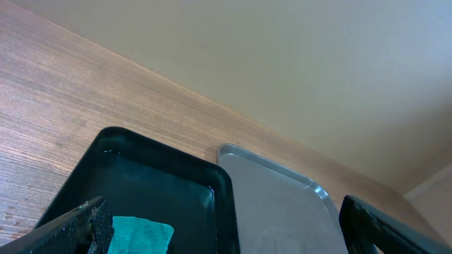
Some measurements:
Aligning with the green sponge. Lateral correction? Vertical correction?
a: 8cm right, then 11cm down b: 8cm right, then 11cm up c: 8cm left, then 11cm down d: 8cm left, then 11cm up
c
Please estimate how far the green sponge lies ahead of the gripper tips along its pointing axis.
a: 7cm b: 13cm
a
